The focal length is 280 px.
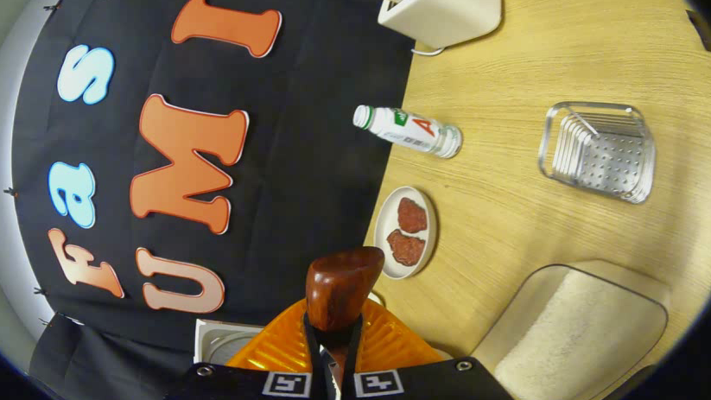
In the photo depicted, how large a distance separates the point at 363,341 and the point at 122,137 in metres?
0.806

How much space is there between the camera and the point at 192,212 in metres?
0.668

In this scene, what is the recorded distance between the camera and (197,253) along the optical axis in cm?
71.5

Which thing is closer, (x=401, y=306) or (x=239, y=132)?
(x=401, y=306)

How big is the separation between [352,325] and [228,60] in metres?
0.729

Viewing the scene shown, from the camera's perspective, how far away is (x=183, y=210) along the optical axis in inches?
25.88

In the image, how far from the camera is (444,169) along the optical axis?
0.520 metres

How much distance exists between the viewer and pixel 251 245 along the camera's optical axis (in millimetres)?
763

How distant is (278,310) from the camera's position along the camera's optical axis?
0.881m

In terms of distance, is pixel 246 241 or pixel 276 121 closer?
pixel 276 121

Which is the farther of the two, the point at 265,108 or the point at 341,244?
the point at 341,244

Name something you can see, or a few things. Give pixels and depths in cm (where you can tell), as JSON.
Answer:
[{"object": "metal chopstick holder", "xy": [597, 152]}, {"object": "small plate", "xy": [407, 232], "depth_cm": 58.7}, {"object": "cream toaster", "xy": [444, 3], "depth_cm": 31.2}, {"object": "little white bottle", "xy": [409, 130], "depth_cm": 42.3}, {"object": "light wooden table", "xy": [552, 55]}]

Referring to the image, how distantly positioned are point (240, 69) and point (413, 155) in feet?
1.658

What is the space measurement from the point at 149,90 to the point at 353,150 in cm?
61.3

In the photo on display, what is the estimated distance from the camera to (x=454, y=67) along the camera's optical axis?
0.494 meters

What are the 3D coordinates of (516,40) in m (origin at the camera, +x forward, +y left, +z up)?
(0.330, -0.283, 0.291)

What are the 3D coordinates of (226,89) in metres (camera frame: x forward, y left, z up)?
(0.595, 0.328, 0.317)

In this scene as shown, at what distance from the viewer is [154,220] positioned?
25.07 inches
